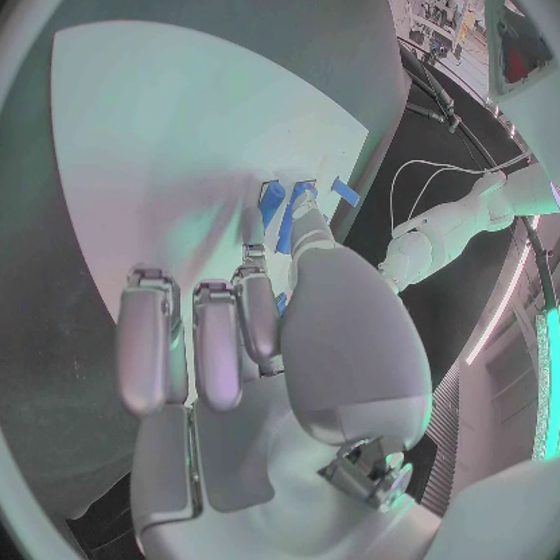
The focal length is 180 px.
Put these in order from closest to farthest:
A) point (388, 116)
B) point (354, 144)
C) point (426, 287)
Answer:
point (354, 144), point (388, 116), point (426, 287)

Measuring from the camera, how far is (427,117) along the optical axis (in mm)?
429

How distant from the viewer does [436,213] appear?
1.050 feet

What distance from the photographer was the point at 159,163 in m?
0.071

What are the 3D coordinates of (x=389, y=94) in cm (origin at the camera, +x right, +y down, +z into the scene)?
(23.5, -31.8, 26.5)

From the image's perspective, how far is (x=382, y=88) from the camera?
0.225 metres

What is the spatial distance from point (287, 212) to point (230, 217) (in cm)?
5.5

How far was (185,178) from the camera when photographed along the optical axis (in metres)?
0.088

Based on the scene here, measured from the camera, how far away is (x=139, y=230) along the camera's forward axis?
8.1 cm

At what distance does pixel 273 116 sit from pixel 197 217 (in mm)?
79

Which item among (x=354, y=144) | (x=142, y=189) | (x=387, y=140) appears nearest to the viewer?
(x=142, y=189)

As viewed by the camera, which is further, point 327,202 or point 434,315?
point 434,315

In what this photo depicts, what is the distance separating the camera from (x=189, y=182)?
0.299 feet

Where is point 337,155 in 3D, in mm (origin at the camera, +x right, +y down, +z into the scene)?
(80, -140, 224)

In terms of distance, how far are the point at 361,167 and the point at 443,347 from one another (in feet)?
3.381

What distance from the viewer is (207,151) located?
8.9 centimetres

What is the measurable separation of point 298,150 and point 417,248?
337mm

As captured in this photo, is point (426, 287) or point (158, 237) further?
point (426, 287)

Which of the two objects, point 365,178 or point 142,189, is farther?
point 365,178

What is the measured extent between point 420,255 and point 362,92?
11.53 inches

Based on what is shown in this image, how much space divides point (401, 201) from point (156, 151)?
77.2 cm

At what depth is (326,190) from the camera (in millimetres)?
256

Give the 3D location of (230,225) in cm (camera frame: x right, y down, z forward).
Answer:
(-4.0, -3.5, 14.2)
